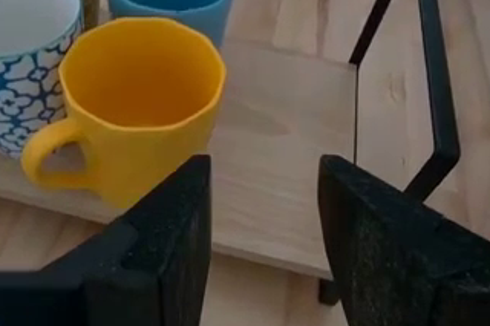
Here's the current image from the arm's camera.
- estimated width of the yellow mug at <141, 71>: 83 mm
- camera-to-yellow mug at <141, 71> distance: 305 mm
